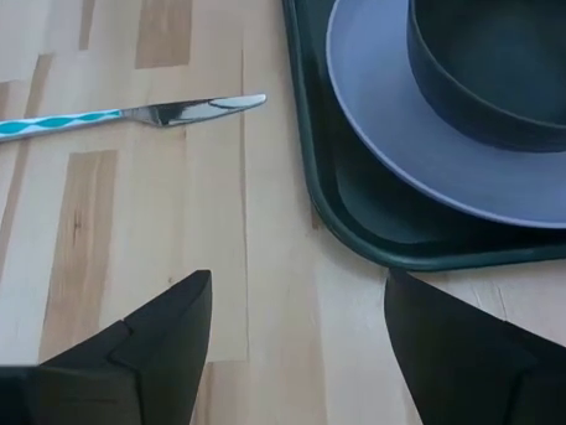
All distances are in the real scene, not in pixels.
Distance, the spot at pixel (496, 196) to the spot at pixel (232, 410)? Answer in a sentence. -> Between the spot at pixel (496, 196) and the spot at pixel (232, 410), the distance is 207 millimetres.
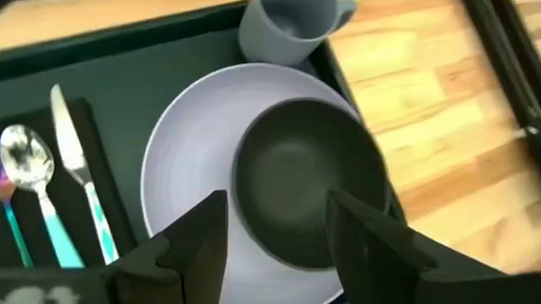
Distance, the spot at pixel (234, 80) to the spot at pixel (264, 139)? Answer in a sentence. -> Between the spot at pixel (234, 80) and the spot at pixel (264, 139), the distance is 73 millimetres.
